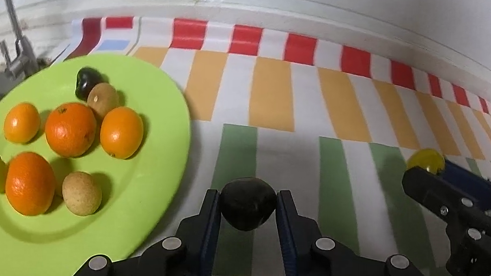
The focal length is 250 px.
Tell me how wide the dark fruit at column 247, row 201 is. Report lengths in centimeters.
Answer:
My estimate is 2.6 cm.
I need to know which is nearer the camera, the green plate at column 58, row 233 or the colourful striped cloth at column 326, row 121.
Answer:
The green plate is the nearer one.
